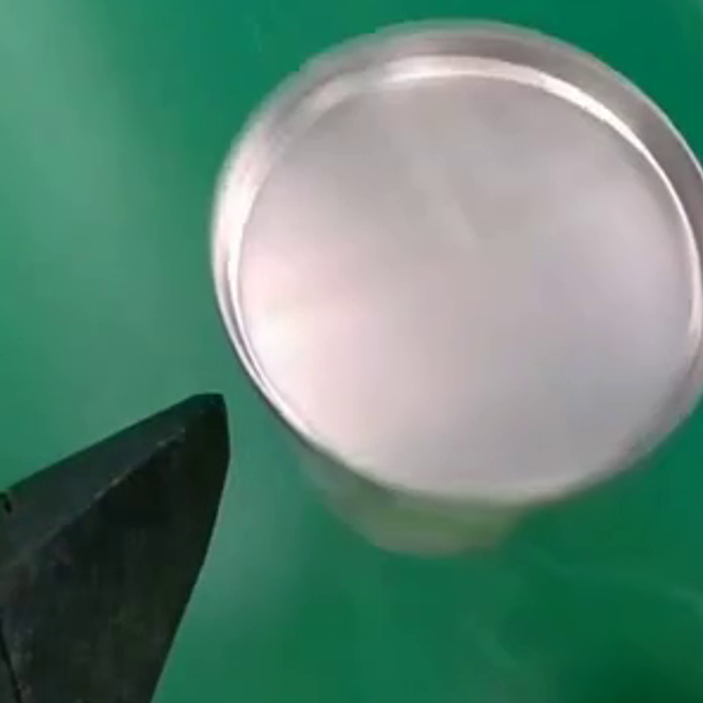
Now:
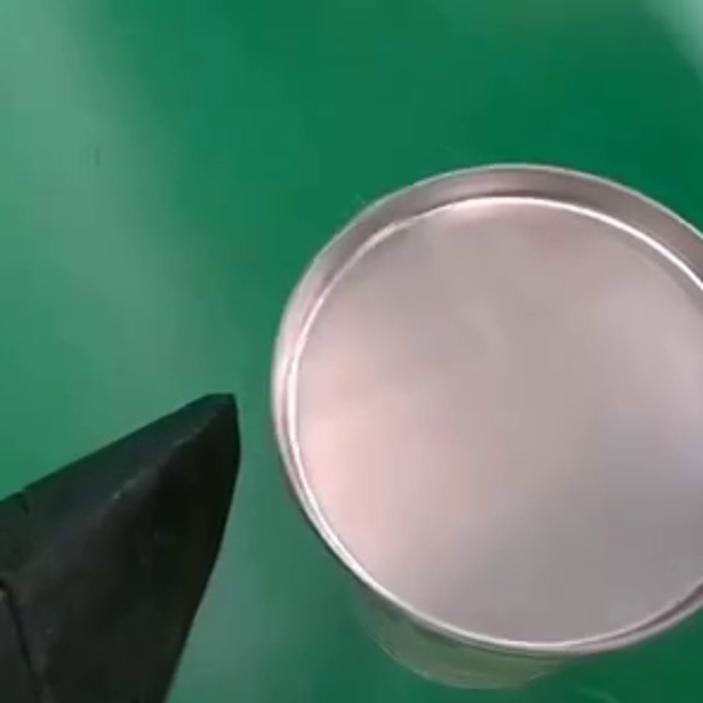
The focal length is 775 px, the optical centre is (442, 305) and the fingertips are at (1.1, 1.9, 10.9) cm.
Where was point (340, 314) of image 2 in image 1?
[288, 185]
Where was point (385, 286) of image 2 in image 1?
[337, 156]
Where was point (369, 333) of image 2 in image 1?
[319, 208]
